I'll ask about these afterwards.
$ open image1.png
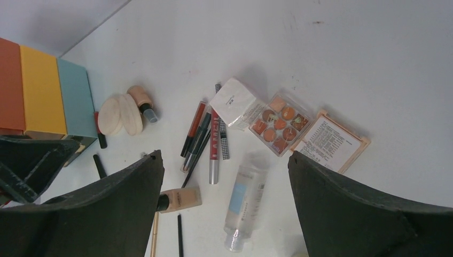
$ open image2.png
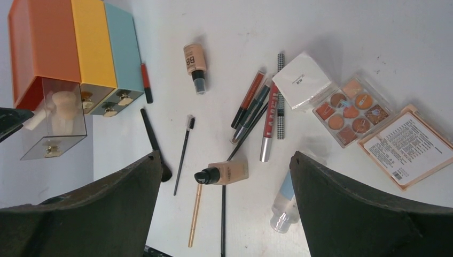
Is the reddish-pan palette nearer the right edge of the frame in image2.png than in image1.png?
yes
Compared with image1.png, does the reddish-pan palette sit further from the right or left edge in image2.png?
left
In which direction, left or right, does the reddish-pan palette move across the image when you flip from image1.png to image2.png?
right
